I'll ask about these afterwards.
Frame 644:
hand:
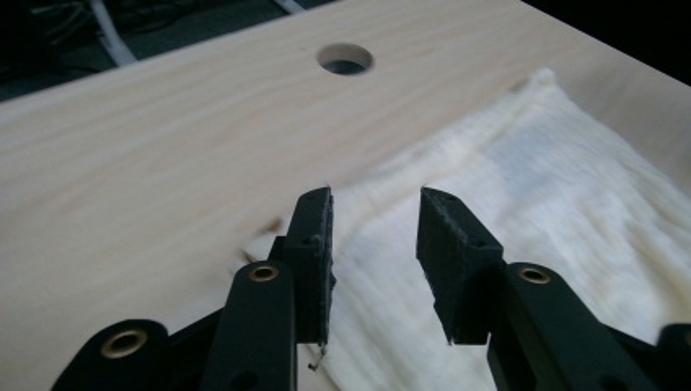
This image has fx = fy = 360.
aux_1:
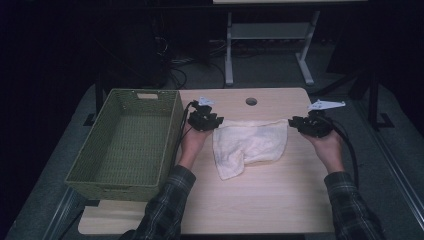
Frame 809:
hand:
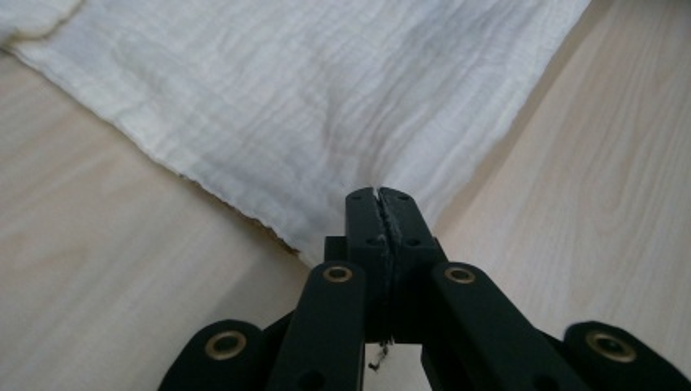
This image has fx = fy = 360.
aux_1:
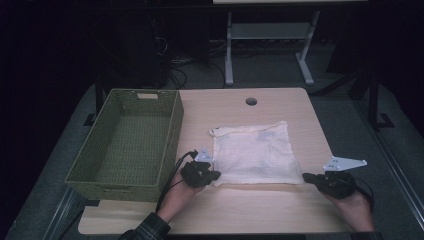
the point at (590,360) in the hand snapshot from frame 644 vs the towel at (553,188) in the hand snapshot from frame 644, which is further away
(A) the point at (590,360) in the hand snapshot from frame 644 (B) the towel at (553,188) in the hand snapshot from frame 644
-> B
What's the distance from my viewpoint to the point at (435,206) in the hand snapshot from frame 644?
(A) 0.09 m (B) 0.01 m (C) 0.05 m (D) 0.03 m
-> A
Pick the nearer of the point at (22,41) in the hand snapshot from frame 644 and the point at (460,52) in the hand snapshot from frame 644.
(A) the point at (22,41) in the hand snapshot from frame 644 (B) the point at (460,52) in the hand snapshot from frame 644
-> B
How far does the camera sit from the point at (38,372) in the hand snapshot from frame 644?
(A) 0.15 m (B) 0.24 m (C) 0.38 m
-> A
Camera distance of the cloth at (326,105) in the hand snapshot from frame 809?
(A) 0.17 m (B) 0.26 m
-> A
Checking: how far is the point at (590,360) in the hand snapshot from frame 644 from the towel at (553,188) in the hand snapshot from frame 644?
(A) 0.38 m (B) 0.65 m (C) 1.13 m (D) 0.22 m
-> D
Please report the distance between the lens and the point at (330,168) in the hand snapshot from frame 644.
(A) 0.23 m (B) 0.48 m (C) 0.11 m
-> A
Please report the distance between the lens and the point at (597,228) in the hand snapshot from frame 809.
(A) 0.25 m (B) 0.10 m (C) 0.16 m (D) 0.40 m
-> C
